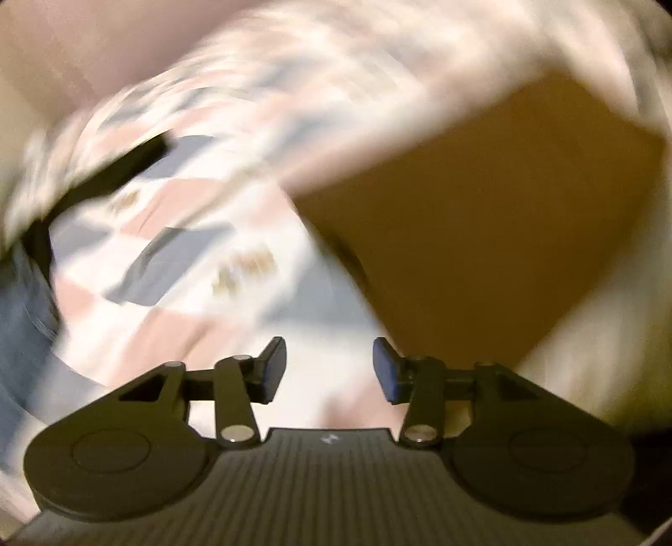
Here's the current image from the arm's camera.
- Can you tell if the spot at pixel (x=221, y=122) is closer to the camera than the spot at pixel (x=166, y=222)? True or false?
- False.
- Tell me how far into the scene the spot at pixel (x=554, y=383) sits, measured from the camera. Round it. Tell me briefly.
- Around 18 centimeters.
- What distance separates the spot at pixel (x=367, y=325) from the camera? Round it. Tell me briefly.
- About 25 centimeters.
- Find the depth of the spot at pixel (x=319, y=250). Round it. Tell me briefly.
- I'd say 31 centimeters.
- How far back from the lens is the spot at pixel (x=301, y=24)? Round it. Tell me briefly.
- About 70 centimeters.
- In the actual world, the spot at pixel (x=289, y=342) is how far from the spot at pixel (x=554, y=383)? Round it. Tell me briefly.
- Around 22 centimeters.
- distance from the spot at pixel (x=367, y=325) to the spot at pixel (x=166, y=222)? Round it. Tell me briefly.
- Just about 33 centimeters.
